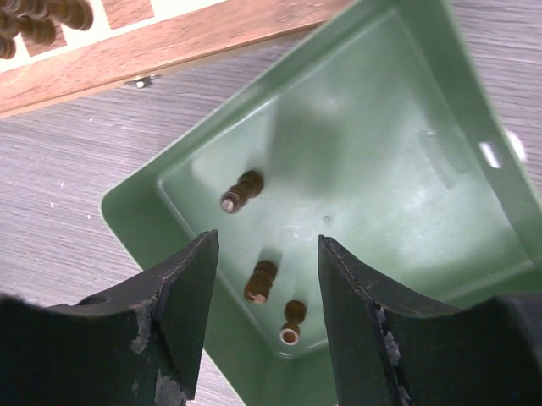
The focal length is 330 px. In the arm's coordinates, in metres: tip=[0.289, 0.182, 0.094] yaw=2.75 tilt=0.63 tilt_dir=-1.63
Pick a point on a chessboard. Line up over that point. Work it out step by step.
Chessboard: at (136, 38)
Going straight down, the gripper lands at: (295, 197)
Error right in the image ≈ -0.089 m
Error up in the image ≈ 0.096 m
Image right, in the arm's axes = (cos(yaw), sin(yaw)) = (cos(2.75), sin(2.75)) = (-0.924, 0.382)
Image up, in the arm's axes = (-sin(yaw), cos(yaw)) = (-0.382, -0.924)
Move = error right × image right + error up × image up = -0.089 × (-0.924, 0.382) + 0.096 × (-0.382, -0.924) = (0.046, -0.123) m
New position = tip + move = (0.289, 0.182) + (0.046, -0.123) = (0.335, 0.059) m
Distance to move = √(0.046² + (-0.123)²) = 0.131 m
Lined up to begin with (within 0.02 m)? 0.131 ≥ 0.02, so no
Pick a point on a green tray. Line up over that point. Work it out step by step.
Green tray: at (373, 137)
Going straight down, the gripper lands at: (295, 197)
Error right in the image ≈ 0.048 m
Error up in the image ≈ 0.041 m
Image right, in the arm's axes = (cos(yaw), sin(yaw)) = (cos(2.75), sin(2.75)) = (-0.924, 0.382)
Image up, in the arm's axes = (-sin(yaw), cos(yaw)) = (-0.382, -0.924)
Move = error right × image right + error up × image up = 0.048 × (-0.924, 0.382) + 0.041 × (-0.382, -0.924) = (-0.060, -0.020) m
New position = tip + move = (0.289, 0.182) + (-0.060, -0.020) = (0.229, 0.162) m
Distance to move = √((-0.060)² + (-0.020)²) = 0.063 m
Lined up to begin with (within 0.02 m)? 0.063 ≥ 0.02, so no
